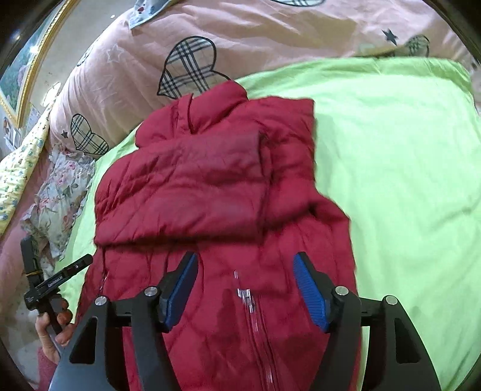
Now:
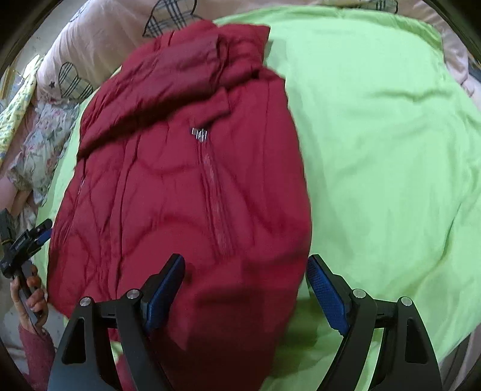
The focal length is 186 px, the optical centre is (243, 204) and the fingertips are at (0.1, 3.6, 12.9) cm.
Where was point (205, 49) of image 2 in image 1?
[244, 159]
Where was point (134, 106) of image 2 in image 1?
[155, 230]
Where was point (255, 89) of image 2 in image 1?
[313, 234]
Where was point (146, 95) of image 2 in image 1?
[170, 222]
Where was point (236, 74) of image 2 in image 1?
[288, 209]
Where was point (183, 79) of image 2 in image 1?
[219, 210]
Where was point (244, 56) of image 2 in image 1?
[293, 168]
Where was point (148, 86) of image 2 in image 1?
[171, 205]
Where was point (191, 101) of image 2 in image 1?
[231, 240]
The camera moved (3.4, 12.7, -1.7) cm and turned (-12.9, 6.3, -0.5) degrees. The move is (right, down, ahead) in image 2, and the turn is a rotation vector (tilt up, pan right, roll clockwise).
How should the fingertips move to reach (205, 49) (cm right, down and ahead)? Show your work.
Same point in image 1: (244, 159)
Lens distortion: too large to triangulate
Estimated depth ≈ 18.2 cm
Right of the camera ≈ -5.2 cm
Down from the camera ≈ -21.0 cm
Offset = (right, down, depth) − fingertips = (-5.2, -21.0, 18.2) − (0.1, 3.6, 12.9) = (-5.3, -24.6, 5.3) cm
If I closed now, would that point be between the fingertips? no
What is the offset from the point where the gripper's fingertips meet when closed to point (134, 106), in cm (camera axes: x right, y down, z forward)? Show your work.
Same point in image 1: (155, 230)
Lens distortion: too large to triangulate
Estimated depth ≈ 20.7 cm
Right of the camera ≈ -15.9 cm
Down from the camera ≈ -14.2 cm
Offset = (right, down, depth) − fingertips = (-15.9, -14.2, 20.7) − (0.1, 3.6, 12.9) = (-16.0, -17.8, 7.8) cm
If I closed now, would that point be between the fingertips? no
